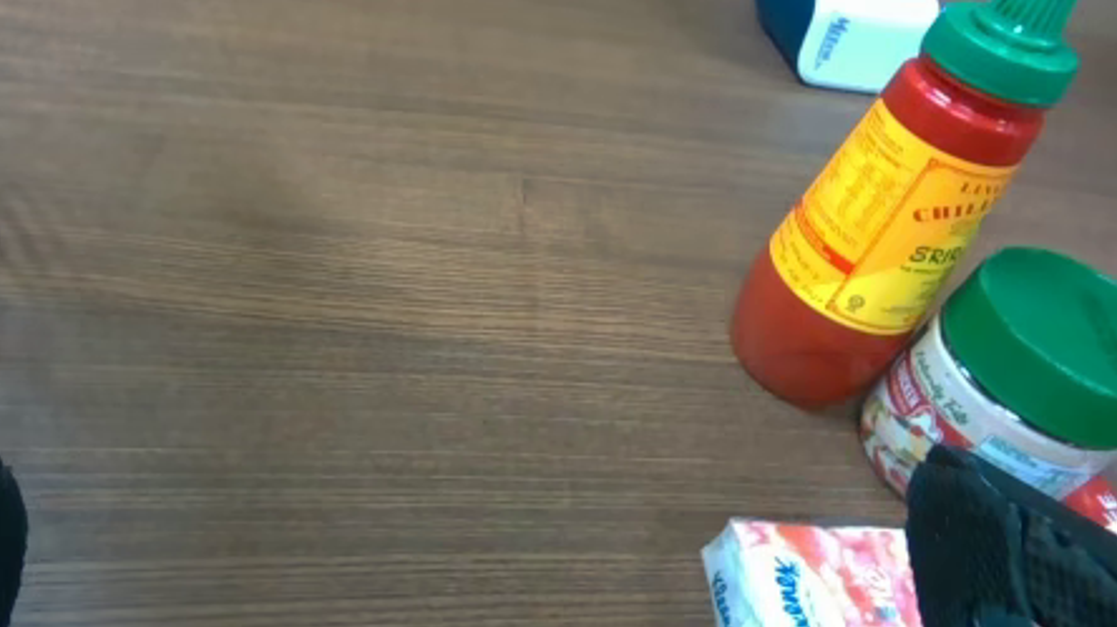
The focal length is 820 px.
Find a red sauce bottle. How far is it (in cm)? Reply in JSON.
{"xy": [854, 265], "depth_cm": 27.4}
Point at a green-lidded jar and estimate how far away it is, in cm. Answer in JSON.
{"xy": [1045, 371], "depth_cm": 24.0}
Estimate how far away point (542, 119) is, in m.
0.434
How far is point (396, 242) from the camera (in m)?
0.345
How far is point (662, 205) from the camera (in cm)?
39.9
